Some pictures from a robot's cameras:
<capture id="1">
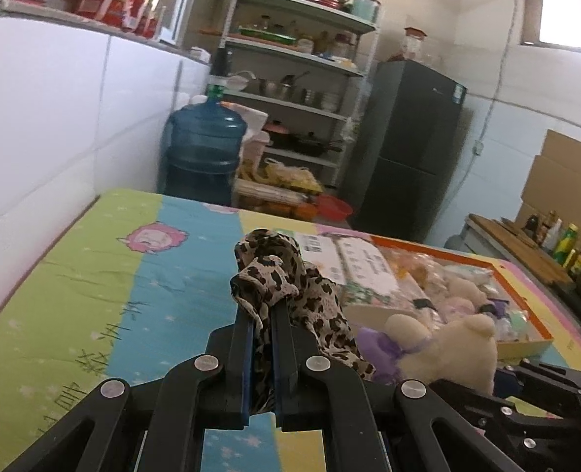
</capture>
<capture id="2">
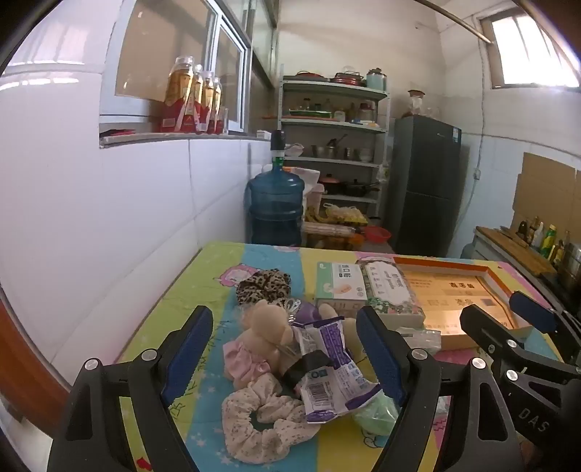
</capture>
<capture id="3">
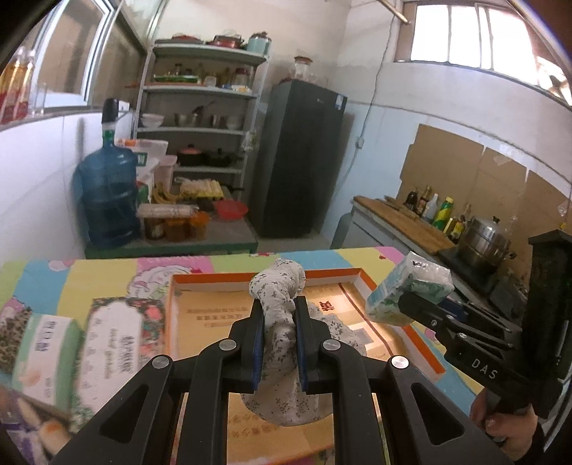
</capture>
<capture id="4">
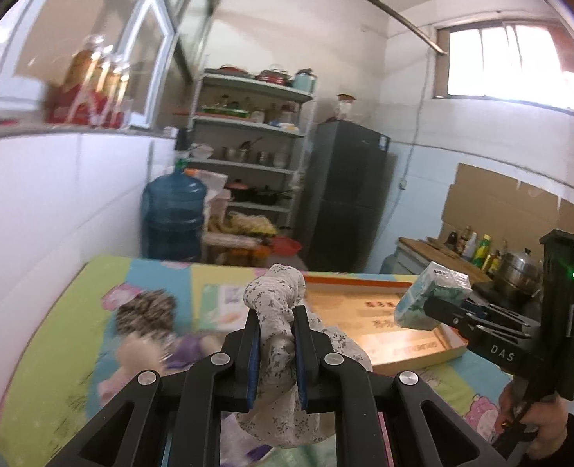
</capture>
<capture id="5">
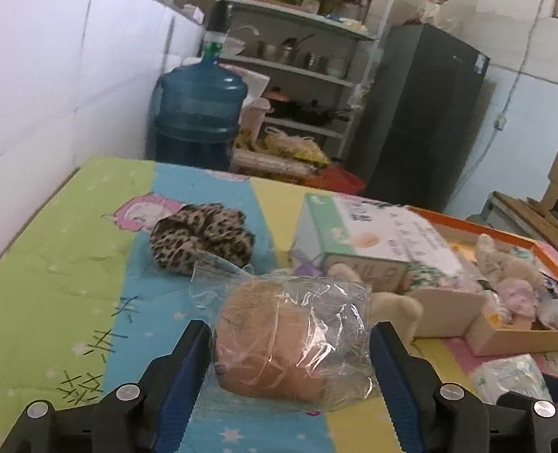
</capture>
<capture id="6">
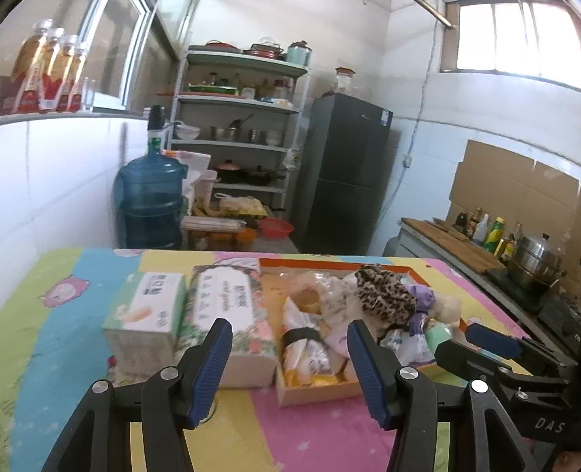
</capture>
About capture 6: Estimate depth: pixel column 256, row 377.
Maybe 19.4 cm.

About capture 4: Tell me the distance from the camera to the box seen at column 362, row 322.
Maybe 38.4 cm.

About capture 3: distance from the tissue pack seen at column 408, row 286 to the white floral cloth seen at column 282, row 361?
That's roughly 12.2 cm.

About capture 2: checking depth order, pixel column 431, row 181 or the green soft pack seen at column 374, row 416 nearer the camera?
The green soft pack seen at column 374, row 416 is closer to the camera.

